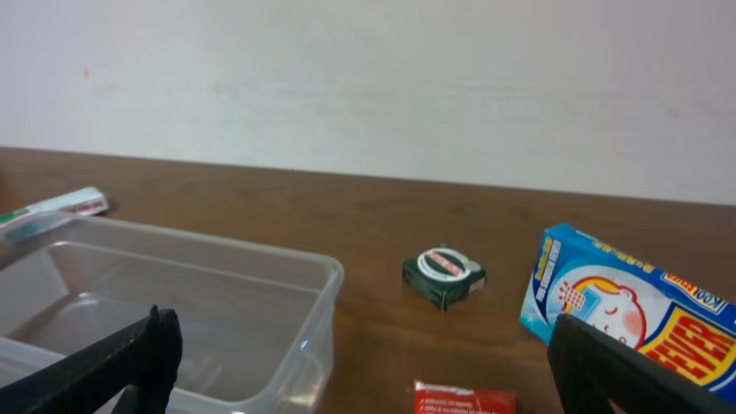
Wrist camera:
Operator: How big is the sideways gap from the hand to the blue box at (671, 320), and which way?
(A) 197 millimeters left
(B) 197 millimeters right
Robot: B
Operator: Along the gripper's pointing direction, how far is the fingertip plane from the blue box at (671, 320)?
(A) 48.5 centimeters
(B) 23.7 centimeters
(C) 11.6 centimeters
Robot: C
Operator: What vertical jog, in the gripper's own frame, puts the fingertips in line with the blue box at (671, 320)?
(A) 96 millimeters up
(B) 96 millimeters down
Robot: B
